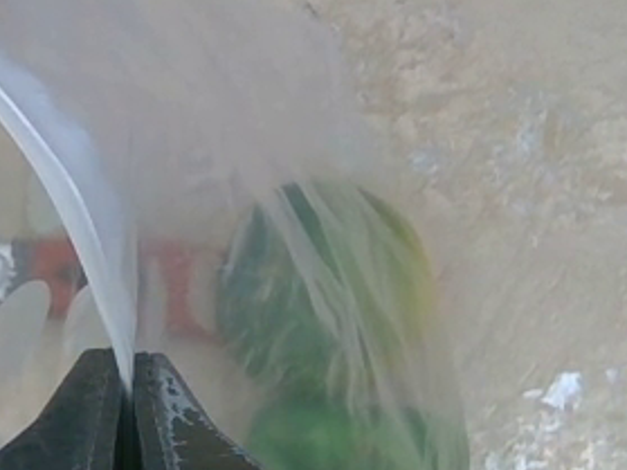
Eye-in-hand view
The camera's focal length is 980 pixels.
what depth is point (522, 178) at The depth is 40.9 cm.
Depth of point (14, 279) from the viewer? Depth: 38.3 cm.
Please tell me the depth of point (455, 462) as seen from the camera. I'd say 37.7 cm.
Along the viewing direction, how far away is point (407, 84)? Maybe 41.7 cm.
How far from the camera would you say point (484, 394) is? Its depth is about 38.9 cm.
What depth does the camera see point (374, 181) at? Roughly 40.6 cm.
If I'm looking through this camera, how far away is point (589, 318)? About 39.6 cm.
